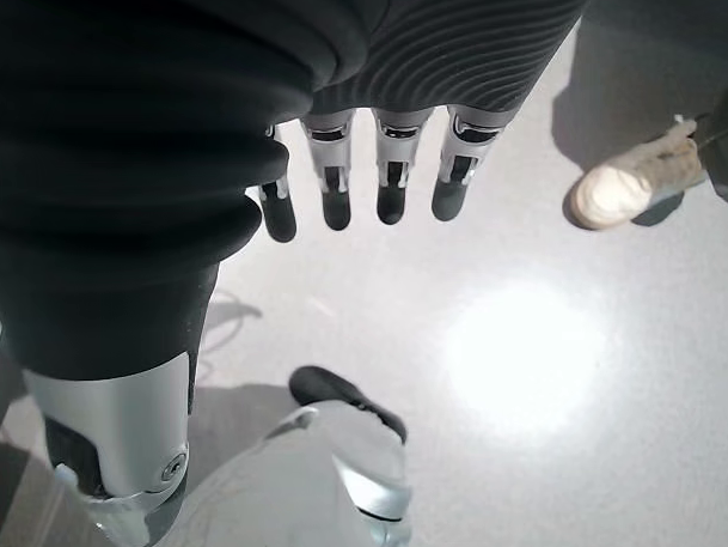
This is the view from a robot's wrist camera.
Input: Check whether the distance from the camera to pixel [468, 470] is below 22 centimeters. Yes or no?
Output: No
Input: Find out if pixel [358, 201] is farther than 28 centimeters from the camera
Yes or no?
Output: Yes
Input: Any pale shoe in view? Yes or no?
Output: Yes
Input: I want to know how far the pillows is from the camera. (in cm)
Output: I can't see the pillows here.
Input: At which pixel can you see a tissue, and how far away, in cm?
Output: I can't spot any tissue.
